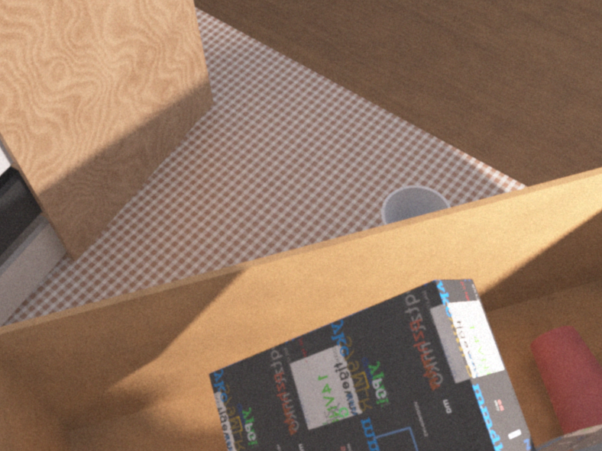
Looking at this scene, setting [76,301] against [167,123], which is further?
[167,123]

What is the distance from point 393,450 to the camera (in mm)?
458

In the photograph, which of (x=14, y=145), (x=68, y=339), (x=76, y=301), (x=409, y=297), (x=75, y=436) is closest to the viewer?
(x=409, y=297)

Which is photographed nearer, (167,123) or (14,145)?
(14,145)

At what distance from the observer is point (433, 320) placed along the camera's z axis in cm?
44.6

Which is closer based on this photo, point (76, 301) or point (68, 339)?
point (68, 339)

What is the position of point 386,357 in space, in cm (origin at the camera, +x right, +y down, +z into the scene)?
(5.5, 8.4, 46.4)

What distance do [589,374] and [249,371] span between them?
33.5cm

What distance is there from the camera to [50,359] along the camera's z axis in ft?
1.958

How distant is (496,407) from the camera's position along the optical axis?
44.1 cm

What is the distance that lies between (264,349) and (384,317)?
254mm

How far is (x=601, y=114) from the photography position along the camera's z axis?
2028 mm

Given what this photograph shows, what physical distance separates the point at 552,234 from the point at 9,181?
1.717 feet

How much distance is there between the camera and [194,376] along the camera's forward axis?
2.305 ft

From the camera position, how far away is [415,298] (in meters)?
0.454

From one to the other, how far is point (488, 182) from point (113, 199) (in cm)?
44.7

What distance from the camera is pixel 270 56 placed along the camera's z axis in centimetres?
101.2

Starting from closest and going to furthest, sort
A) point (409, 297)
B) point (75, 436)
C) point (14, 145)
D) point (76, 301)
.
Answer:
1. point (409, 297)
2. point (14, 145)
3. point (75, 436)
4. point (76, 301)

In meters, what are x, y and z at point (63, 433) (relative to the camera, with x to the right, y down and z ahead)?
(-0.229, 0.201, 0.701)

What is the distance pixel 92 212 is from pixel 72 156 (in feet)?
0.302

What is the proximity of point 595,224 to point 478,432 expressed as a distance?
1.087 ft

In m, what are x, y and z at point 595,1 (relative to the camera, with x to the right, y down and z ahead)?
(0.925, -0.703, 2.286)

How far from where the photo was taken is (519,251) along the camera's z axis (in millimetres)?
681
